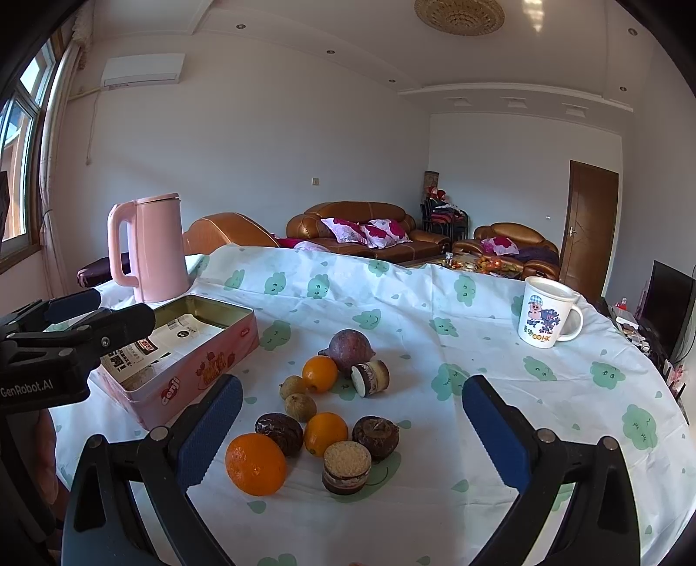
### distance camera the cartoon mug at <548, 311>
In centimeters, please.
roughly 32.6 centimeters

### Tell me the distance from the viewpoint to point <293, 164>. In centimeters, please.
roughly 266.5 centimeters

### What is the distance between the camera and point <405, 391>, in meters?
roughly 0.270 meters

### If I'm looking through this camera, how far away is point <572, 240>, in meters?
roughly 2.942 meters

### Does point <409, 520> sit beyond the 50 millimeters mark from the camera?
yes

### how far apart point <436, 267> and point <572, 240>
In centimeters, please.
roughly 407.8 centimeters

